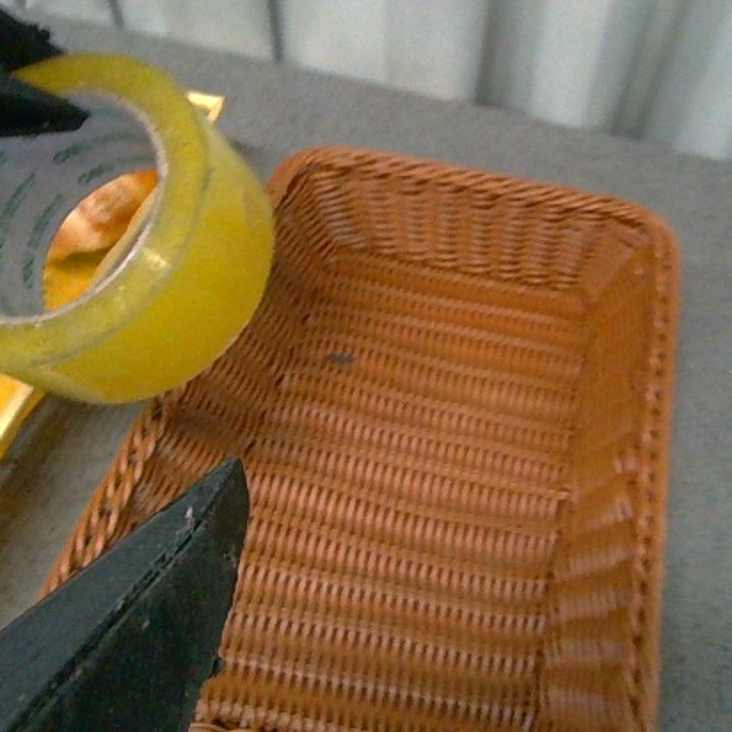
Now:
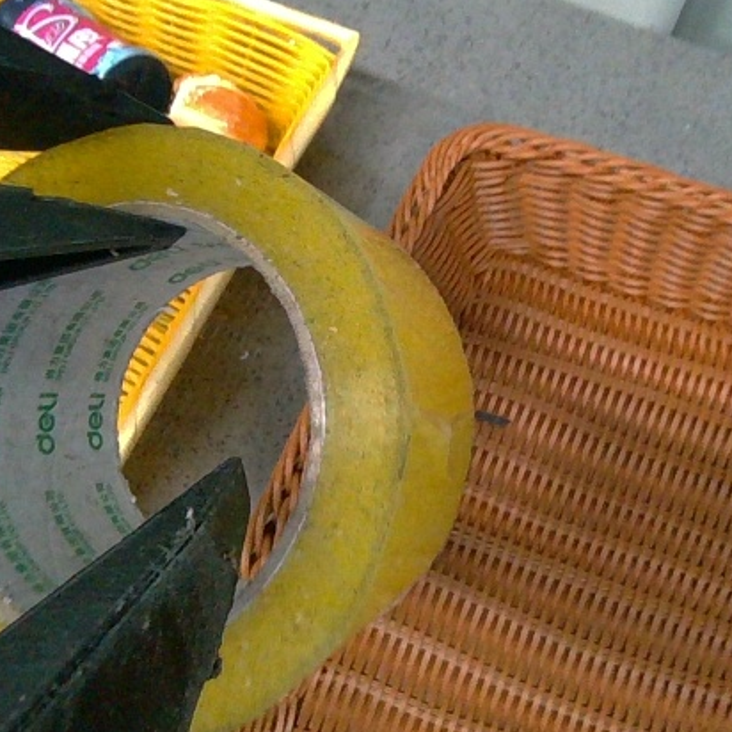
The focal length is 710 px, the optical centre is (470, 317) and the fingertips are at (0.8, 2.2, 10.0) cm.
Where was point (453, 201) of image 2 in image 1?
[297, 202]
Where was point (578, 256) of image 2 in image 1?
[402, 242]
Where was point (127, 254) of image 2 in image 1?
[54, 127]
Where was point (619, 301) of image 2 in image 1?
[436, 271]
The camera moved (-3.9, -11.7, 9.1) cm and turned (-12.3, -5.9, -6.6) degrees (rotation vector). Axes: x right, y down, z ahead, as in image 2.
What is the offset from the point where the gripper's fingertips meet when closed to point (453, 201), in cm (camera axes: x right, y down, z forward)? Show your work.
Same point in image 1: (297, 202)
Lens distortion: small
Corrected for the turn = (297, 202) rotated by (12.3, 5.9, 6.6) degrees = (388, 25)
Parallax in y = 25 - 201 = -176 px
Pixels from centre = 25 - 317 = -292 px
Depth = (focal length * move down - pixels from centre * move ahead) / parallax = (710 * (-11.7) - (-292) * 9.1) / (-176) = (-8307 - (-2657.2)) / (-176) = -5649.8 / (-176) = 32.1 cm
Right of the camera = (x - centre x) * depth / focal length = (453 - 470) * 32.1 / 710 = -0.8 cm
Down from the camera = (y - centre y) * depth / focal length = (201 - 317) * 32.1 / 710 = -5.2 cm
From the fingertips = (right, down, depth) - fingertips = (-0.8, -5.2, 32.1) - (0.8, 2.2, 10.0) = (-1.6, -7.4, 22.1) cm
Between the fingers? no
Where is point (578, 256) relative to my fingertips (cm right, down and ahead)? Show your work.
Same point in image 1: (402, 242)
Lens distortion: small
Corrected for the turn = (402, 242) rotated by (12.3, 5.9, 6.6) degrees = (492, 79)
Parallax in y = 79 - 256 = -177 px
Pixels from centre = 79 - 317 = -238 px
Depth = (focal length * move down - pixels from centre * move ahead) / parallax = (710 * (-11.7) - (-238) * 9.1) / (-177) = (-8307 - (-2165.8)) / (-177) = -6141.2 / (-177) = 34.7 cm
Right of the camera = (x - centre x) * depth / focal length = (578 - 470) * 34.7 / 710 = 5.3 cm
Down from the camera = (y - centre y) * depth / focal length = (256 - 317) * 34.7 / 710 = -3.0 cm
From the fingertips = (right, down, depth) - fingertips = (5.3, -3.0, 34.7) - (0.8, 2.2, 10.0) = (4.5, -5.2, 24.7) cm
Between the fingers? no
